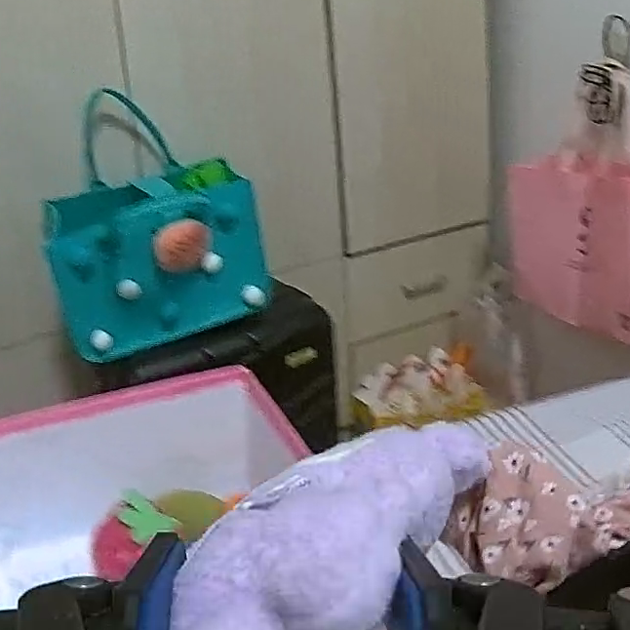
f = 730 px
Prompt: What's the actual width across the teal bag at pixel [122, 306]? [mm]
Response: around 288 millimeters

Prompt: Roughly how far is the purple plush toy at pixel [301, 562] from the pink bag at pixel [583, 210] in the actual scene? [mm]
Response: around 1110 millimeters

